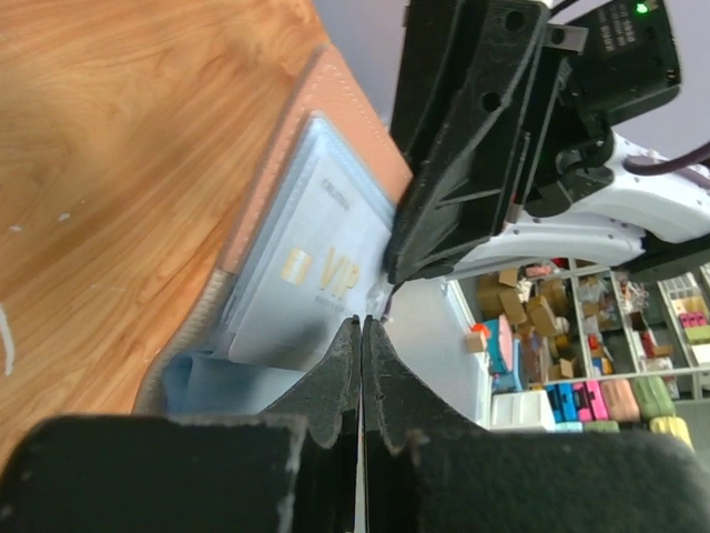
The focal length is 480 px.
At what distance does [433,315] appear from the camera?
2.499ft

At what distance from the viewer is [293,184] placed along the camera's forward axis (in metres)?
0.11

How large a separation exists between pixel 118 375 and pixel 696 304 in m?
5.20

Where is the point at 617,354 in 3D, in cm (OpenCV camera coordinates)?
(239.8, 80.6, 428.6)

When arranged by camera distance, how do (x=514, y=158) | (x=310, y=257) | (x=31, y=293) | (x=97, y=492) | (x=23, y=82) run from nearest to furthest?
(x=97, y=492) → (x=310, y=257) → (x=514, y=158) → (x=31, y=293) → (x=23, y=82)

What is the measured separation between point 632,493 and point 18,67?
1.065 ft

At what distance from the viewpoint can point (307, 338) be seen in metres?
0.14

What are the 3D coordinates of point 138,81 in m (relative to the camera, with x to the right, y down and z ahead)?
(-0.148, -0.126, 0.330)

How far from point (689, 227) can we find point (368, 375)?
17.79 inches

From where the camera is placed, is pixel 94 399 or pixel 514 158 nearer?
pixel 514 158

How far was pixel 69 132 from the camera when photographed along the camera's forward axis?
0.28 m

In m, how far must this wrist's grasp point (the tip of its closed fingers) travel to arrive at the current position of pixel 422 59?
0.12

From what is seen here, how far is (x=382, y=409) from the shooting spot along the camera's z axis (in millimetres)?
80

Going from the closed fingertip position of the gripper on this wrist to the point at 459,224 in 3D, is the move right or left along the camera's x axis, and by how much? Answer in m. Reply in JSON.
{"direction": "right", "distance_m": 0.046}

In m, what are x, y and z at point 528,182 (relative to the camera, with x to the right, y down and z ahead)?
(0.083, -0.040, 0.227)

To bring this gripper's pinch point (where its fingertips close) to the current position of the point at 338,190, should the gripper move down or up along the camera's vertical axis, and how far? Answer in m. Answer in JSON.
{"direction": "up", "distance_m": 0.039}

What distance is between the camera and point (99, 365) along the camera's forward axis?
0.26 metres

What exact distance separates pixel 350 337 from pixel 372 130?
6.1 cm

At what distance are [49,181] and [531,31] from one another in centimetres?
24.8

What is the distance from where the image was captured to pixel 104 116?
0.30m

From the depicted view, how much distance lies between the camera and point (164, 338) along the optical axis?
0.30 meters

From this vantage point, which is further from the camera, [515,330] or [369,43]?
[515,330]

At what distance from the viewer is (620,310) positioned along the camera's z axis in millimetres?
4458

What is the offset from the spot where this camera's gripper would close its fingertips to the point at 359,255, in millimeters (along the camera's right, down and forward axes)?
(-1, -22, 5)

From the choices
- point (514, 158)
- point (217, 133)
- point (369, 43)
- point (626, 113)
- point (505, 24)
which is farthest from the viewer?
point (369, 43)

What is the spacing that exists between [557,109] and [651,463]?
291 millimetres

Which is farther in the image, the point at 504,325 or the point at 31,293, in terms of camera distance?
the point at 504,325
